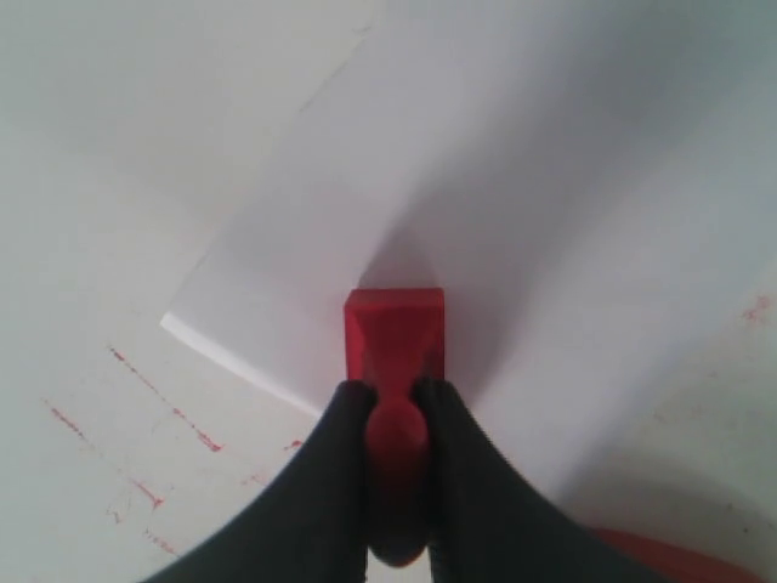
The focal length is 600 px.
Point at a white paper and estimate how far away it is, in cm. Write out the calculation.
Position in the image: (486, 182)
Edge pixels: (338, 73), (710, 331)
Size in the image = √((710 - 338)² + (331 - 73)²) = 453 px
Physical size ≈ 9.6 cm
Distance from the camera = focal length × physical size / size in the image = 600 × 9.6 / 453 = 12.7 cm
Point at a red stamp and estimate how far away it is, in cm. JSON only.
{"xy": [395, 334], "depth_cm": 11.4}
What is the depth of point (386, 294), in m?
0.125
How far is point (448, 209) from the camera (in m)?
0.127
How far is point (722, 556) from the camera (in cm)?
13.8
